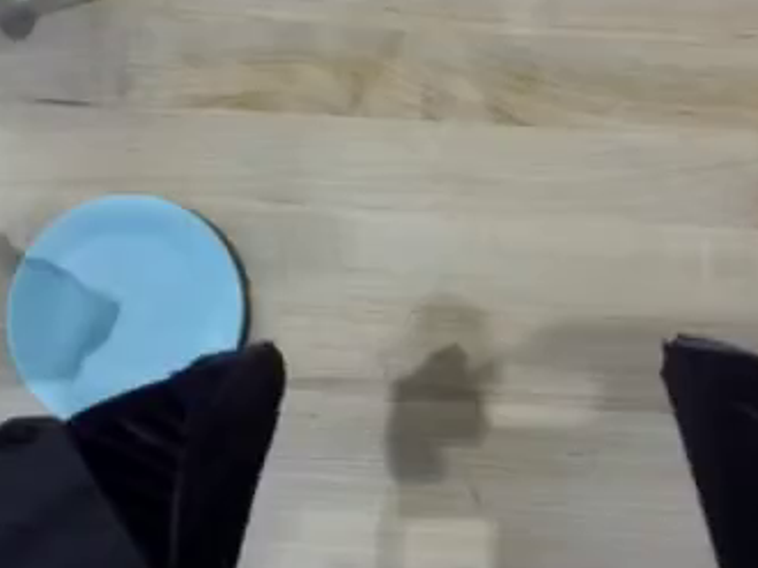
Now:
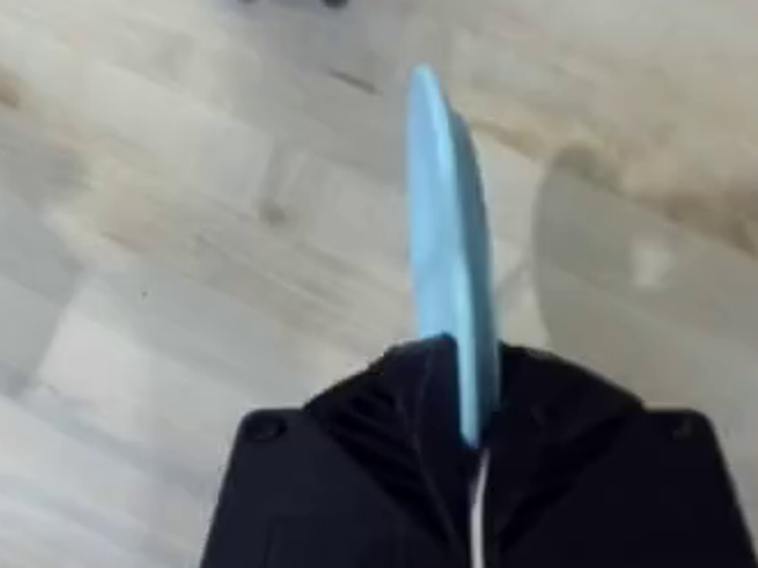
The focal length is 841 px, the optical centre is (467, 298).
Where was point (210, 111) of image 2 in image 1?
out of view
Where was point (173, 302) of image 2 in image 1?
out of view
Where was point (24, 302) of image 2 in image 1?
out of view
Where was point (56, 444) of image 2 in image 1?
out of view
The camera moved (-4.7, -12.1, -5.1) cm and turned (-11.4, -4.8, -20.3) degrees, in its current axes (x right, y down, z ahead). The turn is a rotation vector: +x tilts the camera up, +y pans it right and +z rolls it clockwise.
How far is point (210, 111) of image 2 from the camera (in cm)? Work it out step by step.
In image 1: out of view, so can't triangulate
Estimated depth ≈ 46.6 cm
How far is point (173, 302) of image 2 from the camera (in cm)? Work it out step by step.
In image 1: out of view, so can't triangulate
Estimated depth ≈ 47.6 cm
